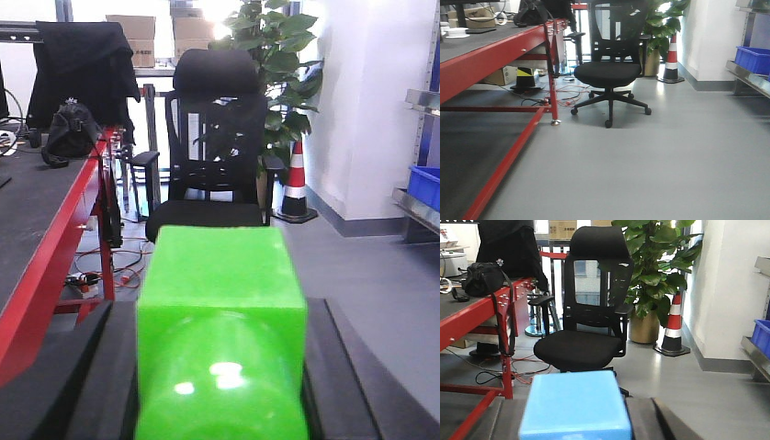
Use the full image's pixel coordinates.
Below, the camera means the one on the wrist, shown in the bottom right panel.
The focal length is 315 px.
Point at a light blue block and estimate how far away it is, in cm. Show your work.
Position in the image: (575, 429)
Endpoints: (519, 434), (631, 434)
Span in the image = 631 - 519 = 112 px
Real span ≈ 2.9 cm
Distance from the camera = focal length × real span / span in the image = 315 × 2.9 / 112 = 8.2 cm
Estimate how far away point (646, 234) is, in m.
2.482
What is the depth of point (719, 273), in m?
2.063
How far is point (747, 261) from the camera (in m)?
1.993
